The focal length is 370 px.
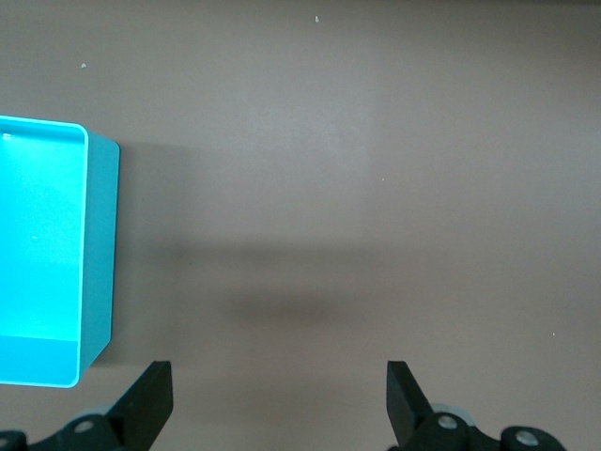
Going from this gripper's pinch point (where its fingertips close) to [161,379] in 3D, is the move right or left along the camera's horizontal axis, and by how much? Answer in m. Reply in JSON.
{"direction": "left", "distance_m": 0.044}

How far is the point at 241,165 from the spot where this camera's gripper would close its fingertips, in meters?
0.38

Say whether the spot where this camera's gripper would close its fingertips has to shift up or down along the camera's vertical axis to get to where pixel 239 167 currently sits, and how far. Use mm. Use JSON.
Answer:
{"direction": "up", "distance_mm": 148}

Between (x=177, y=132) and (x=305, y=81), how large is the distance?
188 millimetres

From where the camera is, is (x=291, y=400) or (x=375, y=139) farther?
(x=291, y=400)

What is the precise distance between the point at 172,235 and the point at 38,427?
366mm

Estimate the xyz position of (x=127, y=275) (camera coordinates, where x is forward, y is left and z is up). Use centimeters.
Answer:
(52.1, 25.4, -6.6)

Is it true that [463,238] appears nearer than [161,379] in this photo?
No

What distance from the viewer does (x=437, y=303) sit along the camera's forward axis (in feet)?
1.80

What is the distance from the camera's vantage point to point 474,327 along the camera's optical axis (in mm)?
557

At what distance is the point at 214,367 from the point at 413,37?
0.55 meters

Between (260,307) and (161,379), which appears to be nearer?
(161,379)

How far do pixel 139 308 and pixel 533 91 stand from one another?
25.31 inches

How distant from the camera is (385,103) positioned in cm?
50.0

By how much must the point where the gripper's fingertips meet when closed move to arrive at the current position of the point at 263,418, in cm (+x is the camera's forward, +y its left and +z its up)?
(40.0, 5.2, -23.2)

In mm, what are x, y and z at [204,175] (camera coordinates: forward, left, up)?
(504, 137, 75)

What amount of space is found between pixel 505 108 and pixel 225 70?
0.39m

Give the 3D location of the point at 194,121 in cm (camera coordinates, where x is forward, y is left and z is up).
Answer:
(49.2, 14.7, 14.6)

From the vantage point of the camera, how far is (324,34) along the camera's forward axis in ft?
1.58

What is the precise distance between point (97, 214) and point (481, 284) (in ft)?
1.78

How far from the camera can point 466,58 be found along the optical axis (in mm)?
495

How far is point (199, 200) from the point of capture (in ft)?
1.67

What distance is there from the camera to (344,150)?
0.51m

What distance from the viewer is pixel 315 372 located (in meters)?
0.56

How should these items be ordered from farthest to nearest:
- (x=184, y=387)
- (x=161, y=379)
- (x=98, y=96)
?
(x=184, y=387) → (x=98, y=96) → (x=161, y=379)

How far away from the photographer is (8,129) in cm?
44.6

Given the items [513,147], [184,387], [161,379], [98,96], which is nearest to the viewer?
[161,379]
